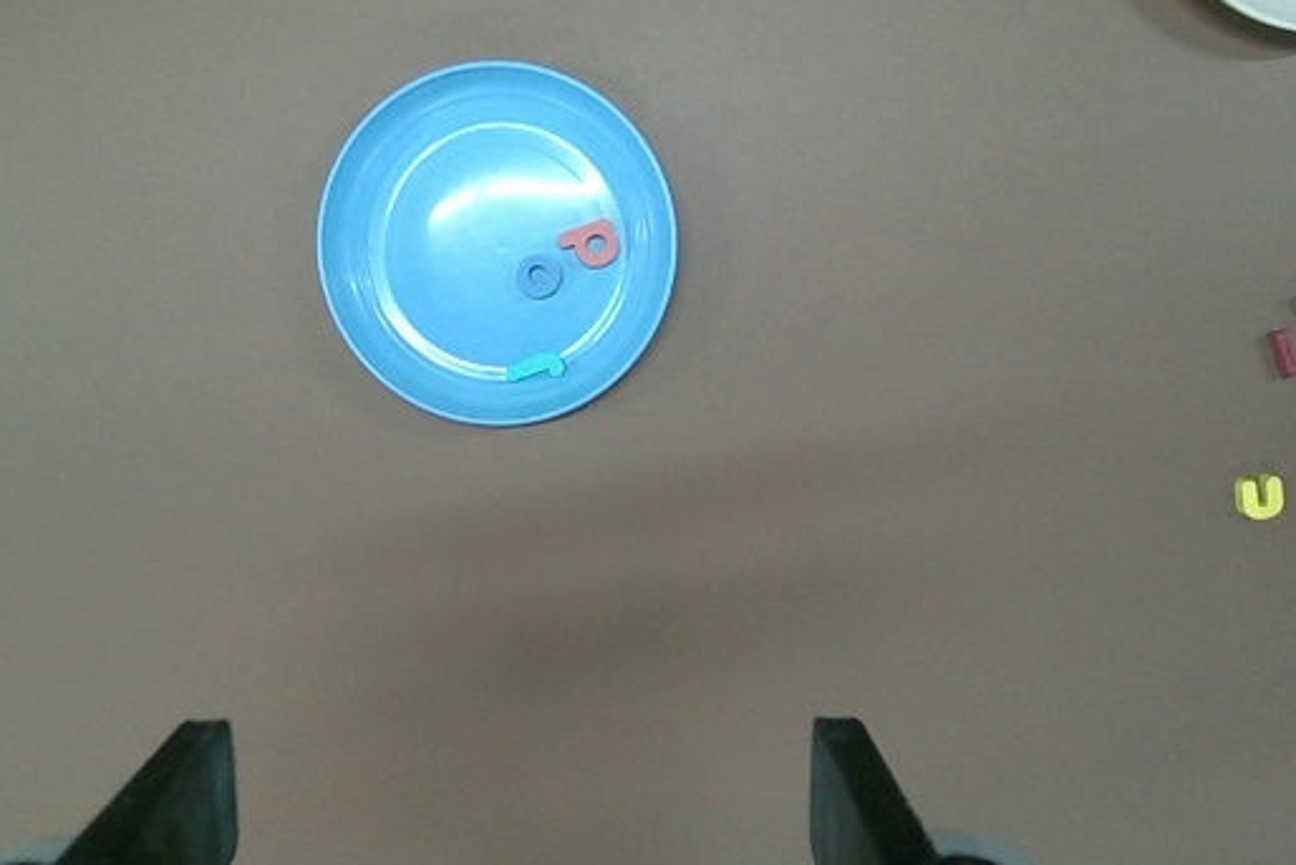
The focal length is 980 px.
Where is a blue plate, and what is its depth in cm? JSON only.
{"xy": [497, 210], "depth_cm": 55.0}
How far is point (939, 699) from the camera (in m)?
0.579
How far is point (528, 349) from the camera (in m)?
0.557
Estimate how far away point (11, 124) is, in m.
0.557
